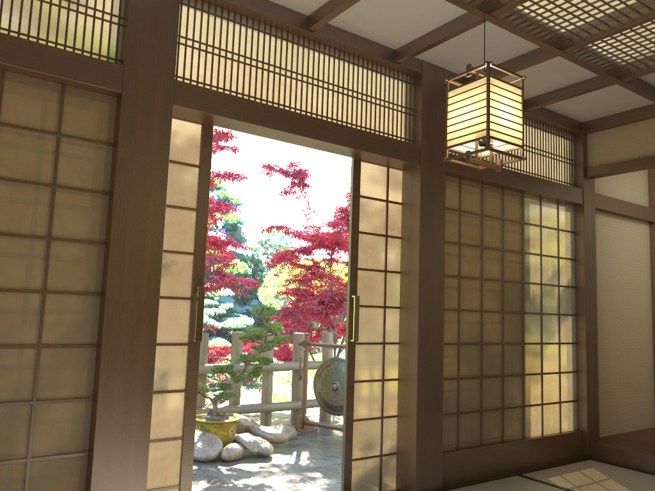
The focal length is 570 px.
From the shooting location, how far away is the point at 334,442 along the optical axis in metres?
5.62

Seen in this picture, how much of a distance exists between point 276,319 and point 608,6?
553 centimetres

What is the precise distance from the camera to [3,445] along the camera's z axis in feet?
8.17

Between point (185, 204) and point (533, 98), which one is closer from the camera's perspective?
point (185, 204)

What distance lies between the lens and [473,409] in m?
4.23

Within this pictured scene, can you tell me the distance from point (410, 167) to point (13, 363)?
2730mm

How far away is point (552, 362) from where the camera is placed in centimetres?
485

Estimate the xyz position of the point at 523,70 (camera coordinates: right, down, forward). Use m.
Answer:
(1.44, -1.29, 4.18)

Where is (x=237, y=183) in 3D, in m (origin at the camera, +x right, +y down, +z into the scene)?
(-1.60, -1.10, 10.13)

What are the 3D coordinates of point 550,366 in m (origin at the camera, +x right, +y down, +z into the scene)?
(1.90, 1.03, 4.82)

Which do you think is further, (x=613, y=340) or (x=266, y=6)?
(x=613, y=340)

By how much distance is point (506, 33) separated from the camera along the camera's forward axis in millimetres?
3642

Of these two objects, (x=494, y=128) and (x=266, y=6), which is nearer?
(x=494, y=128)

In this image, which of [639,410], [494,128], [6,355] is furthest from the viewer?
[639,410]

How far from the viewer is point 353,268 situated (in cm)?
380

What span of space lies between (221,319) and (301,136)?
6.86 m

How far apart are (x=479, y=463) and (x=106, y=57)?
3625 mm

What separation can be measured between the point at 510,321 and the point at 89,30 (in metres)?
3.59

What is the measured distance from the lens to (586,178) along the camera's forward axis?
5.19 m

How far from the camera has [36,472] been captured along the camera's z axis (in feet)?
8.38

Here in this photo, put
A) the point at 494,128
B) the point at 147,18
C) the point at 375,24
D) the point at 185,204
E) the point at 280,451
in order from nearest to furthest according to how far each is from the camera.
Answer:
the point at 494,128, the point at 147,18, the point at 185,204, the point at 375,24, the point at 280,451

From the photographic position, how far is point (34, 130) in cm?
265

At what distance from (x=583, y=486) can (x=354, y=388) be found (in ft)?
6.03
